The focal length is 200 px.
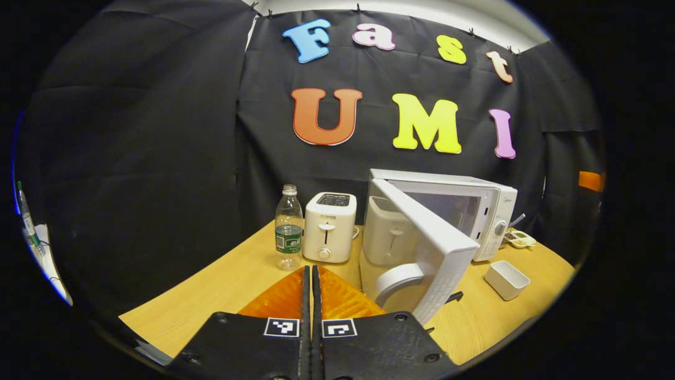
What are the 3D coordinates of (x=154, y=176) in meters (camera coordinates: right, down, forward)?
(-0.603, -0.041, 0.445)

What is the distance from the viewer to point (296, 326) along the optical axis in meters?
0.063

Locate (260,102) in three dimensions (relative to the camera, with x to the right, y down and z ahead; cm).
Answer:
(-31.8, -42.4, 72.0)

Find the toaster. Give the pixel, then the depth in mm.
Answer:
(329, 226), 429 mm

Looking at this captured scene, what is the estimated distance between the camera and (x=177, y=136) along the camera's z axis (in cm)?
49.3

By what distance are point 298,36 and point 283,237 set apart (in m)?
1.036

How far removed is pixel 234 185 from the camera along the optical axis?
75.7 cm

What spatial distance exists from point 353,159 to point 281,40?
79.2 cm

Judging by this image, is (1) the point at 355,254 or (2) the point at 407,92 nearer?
(1) the point at 355,254

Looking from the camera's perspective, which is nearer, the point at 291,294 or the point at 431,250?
the point at 291,294

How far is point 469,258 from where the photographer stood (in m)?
0.107

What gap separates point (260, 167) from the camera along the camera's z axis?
2.612ft

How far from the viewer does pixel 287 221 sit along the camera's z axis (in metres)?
0.392

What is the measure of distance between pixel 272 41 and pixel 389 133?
786 mm

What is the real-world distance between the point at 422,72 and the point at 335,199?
80.5 centimetres

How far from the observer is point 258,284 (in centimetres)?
33.7

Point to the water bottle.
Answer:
(288, 226)

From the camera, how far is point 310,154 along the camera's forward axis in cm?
79.5

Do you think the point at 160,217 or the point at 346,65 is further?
the point at 346,65
